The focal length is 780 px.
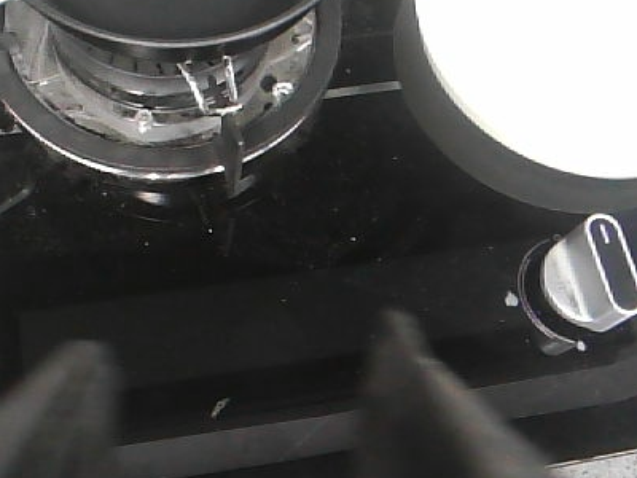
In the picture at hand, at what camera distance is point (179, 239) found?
356 millimetres

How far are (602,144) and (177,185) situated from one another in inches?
8.29

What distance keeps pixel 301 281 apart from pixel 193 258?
0.051 m

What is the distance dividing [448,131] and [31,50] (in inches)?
8.23

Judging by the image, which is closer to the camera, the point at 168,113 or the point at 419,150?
the point at 168,113

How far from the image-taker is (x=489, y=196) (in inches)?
15.35

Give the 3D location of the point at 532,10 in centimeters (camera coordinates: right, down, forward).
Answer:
(11.7, -12.5, 43.9)

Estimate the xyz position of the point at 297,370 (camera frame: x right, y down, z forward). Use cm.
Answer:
(-1.0, 5.7, 34.2)

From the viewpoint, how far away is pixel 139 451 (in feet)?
1.045

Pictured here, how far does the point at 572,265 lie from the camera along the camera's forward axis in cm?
35.5

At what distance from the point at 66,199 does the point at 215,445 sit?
0.131 metres

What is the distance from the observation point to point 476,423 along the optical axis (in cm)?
9.3

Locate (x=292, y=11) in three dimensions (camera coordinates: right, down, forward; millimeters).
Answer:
(-11, -93, 318)

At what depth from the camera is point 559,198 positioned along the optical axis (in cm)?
39.2

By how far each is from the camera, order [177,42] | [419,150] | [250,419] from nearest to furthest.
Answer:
[177,42] → [250,419] → [419,150]

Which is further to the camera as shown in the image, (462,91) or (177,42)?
(462,91)

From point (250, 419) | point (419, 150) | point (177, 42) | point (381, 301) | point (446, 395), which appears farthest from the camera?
point (419, 150)

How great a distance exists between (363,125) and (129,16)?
0.434ft

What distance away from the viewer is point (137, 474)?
12.42 inches

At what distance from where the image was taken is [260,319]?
348 millimetres

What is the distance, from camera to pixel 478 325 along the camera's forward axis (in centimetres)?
36.3

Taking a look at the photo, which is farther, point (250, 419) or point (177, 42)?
point (250, 419)
